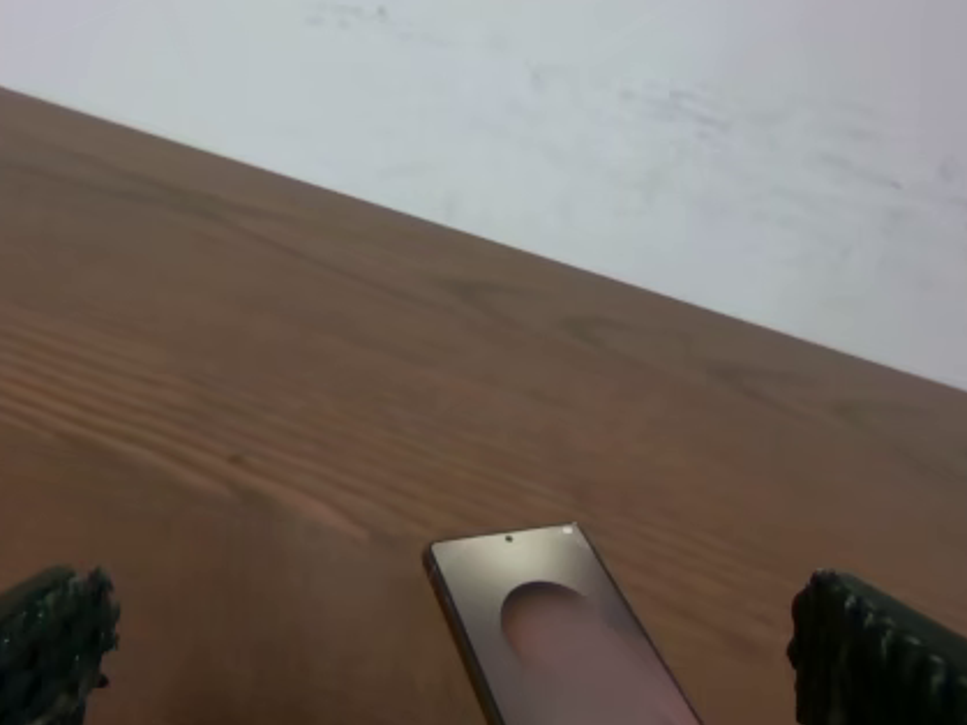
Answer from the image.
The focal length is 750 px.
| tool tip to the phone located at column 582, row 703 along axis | 114 mm |
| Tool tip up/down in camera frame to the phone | down |
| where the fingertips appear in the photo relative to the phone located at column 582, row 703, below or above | above |
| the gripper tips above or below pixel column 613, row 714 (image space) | above |
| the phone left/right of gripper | right |
